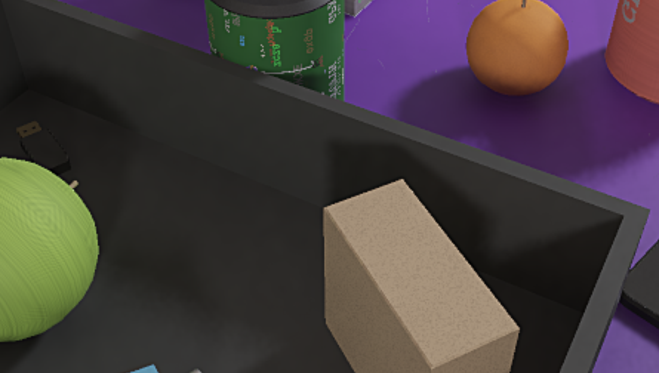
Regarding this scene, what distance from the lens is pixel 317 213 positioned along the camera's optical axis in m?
0.474

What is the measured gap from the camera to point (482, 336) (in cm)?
32.0

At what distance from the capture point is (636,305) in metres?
0.424

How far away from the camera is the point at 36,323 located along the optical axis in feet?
1.268

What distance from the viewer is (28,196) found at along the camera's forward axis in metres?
0.377

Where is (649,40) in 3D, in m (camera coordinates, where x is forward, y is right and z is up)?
(0.511, 0.190, 0.087)

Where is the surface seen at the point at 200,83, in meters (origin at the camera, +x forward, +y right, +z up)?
(0.461, -0.068, 0.054)

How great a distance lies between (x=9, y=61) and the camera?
52.8 cm

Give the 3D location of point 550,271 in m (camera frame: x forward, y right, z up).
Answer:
(0.419, 0.106, -0.041)

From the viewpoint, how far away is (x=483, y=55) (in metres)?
0.518

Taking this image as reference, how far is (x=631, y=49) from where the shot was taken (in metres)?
0.526

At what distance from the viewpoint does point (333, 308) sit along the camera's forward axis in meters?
0.402
